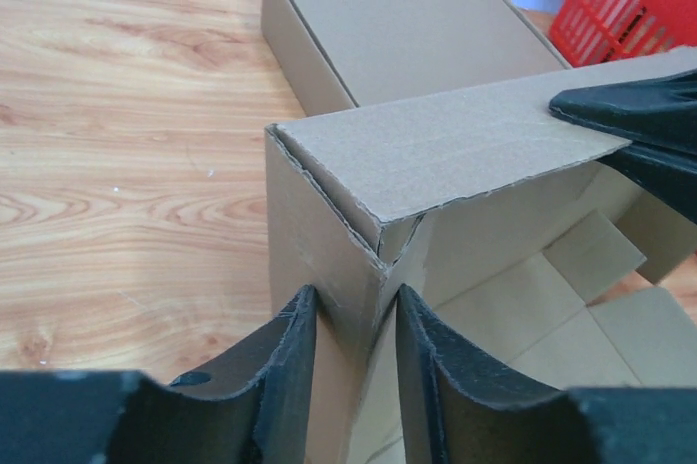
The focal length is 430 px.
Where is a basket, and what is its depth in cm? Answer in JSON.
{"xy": [629, 25], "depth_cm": 47.2}
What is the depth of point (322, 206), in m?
0.120
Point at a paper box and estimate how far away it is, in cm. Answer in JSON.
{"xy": [438, 150], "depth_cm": 13.1}
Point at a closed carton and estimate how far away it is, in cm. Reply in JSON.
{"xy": [408, 40], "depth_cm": 37.4}
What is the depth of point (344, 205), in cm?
11.5
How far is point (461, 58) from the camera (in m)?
0.383
